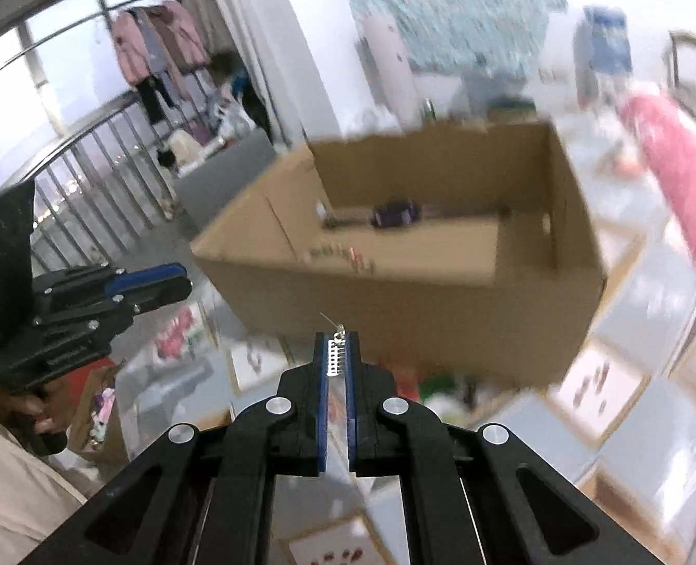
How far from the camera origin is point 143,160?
1.933m

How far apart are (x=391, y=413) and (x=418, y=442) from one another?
0.013m

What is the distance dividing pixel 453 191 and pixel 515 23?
5.508ft

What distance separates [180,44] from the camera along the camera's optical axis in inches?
55.87

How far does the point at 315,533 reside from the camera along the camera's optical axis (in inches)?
6.60

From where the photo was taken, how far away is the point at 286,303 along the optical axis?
0.767 feet

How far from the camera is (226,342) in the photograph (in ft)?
1.092

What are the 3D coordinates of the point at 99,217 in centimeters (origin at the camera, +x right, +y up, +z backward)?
(-184.1, 45.6, -178.3)

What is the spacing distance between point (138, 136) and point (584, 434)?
269.1 cm

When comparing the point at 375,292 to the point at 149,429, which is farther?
the point at 149,429

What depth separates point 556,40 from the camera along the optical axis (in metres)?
1.033

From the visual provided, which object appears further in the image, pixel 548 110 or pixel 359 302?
pixel 548 110

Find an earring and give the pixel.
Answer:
[336,354]

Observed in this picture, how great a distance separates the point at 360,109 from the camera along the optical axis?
5.892 feet

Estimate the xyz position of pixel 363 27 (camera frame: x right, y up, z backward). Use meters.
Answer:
(0.102, 1.518, -1.444)

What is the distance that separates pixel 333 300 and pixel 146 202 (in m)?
2.511

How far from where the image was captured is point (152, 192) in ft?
6.799

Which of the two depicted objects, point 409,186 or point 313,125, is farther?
point 313,125
